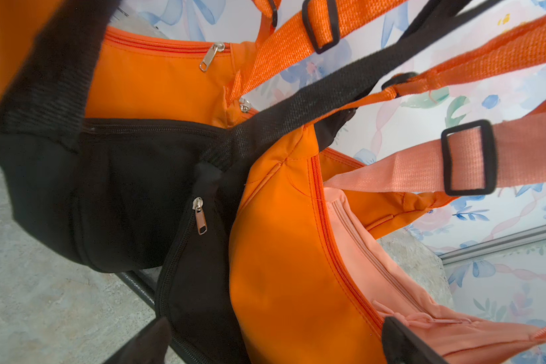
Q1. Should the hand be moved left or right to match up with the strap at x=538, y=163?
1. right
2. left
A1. 1.

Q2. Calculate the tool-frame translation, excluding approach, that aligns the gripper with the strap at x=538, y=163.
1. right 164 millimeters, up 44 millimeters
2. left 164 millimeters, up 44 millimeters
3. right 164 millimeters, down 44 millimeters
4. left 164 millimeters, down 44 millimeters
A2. 1.

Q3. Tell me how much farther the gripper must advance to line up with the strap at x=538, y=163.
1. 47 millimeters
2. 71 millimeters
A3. 2.

